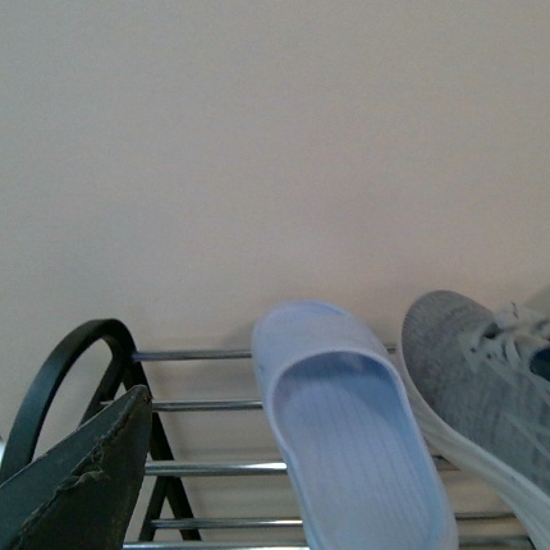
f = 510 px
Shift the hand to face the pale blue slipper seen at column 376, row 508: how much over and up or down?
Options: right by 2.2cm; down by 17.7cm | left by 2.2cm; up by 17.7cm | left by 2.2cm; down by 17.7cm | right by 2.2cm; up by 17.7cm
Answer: right by 2.2cm; down by 17.7cm
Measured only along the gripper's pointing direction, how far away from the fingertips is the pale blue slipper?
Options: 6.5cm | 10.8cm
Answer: 10.8cm
